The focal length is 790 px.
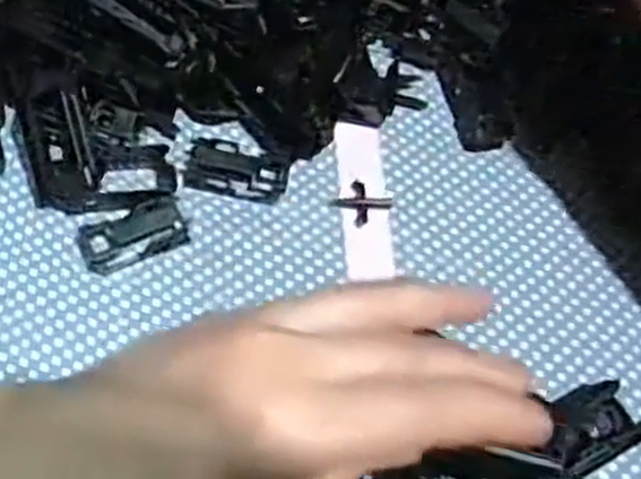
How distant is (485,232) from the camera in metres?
0.327

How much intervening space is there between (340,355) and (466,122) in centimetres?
17.6

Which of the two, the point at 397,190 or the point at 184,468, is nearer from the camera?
the point at 184,468

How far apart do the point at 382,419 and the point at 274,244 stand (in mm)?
127

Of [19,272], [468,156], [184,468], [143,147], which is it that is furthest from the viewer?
[468,156]

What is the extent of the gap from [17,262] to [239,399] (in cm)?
13.3

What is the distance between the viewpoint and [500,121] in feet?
1.142

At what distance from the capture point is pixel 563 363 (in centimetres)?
30.9

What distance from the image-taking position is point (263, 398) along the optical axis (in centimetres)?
18.9

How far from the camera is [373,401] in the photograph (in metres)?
0.193

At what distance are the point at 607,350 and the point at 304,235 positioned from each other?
11.9 centimetres

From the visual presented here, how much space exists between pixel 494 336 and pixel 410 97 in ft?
0.352

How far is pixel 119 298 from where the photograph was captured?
0.934 feet

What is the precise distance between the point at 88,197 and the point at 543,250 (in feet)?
0.589

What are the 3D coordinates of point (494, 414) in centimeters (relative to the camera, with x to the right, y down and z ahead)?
(4.4, 4.5, 21.4)

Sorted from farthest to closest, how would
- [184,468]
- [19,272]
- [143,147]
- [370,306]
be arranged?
[143,147]
[19,272]
[370,306]
[184,468]

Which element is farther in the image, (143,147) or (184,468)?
(143,147)

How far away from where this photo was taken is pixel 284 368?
0.194 m

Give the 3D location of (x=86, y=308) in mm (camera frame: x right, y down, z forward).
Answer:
(-85, 26, 280)

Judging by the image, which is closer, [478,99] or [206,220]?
[206,220]

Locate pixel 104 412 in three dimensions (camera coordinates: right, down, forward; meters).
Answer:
(-0.054, 0.044, 0.194)

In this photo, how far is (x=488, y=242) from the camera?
325 mm

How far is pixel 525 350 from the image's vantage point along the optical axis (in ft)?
1.009
